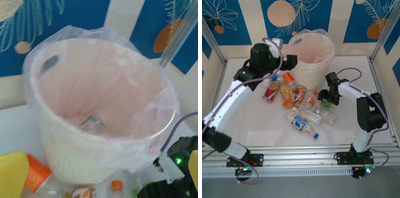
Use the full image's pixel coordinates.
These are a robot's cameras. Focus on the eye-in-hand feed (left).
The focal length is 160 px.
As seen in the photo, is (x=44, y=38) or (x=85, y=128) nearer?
(x=44, y=38)

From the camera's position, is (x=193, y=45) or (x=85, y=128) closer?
(x=85, y=128)

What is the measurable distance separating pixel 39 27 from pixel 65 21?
67 mm

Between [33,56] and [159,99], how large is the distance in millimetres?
233

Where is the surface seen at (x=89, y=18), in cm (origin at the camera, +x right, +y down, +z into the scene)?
(-2.7, -22.1, 44.6)

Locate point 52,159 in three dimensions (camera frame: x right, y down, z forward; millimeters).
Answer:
(-93, 121, 329)

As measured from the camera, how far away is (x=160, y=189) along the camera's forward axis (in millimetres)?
339

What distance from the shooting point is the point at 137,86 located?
399 mm

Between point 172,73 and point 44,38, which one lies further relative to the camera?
point 172,73

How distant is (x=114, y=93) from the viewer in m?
0.46

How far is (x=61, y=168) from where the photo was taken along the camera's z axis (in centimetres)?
33.2

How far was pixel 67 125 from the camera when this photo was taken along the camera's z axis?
0.20 metres

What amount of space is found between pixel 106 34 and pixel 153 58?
44.8 cm

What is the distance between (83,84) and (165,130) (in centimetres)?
26.1

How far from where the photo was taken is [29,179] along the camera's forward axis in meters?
0.37

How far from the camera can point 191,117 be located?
73.2 cm

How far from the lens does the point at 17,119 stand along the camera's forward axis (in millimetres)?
516
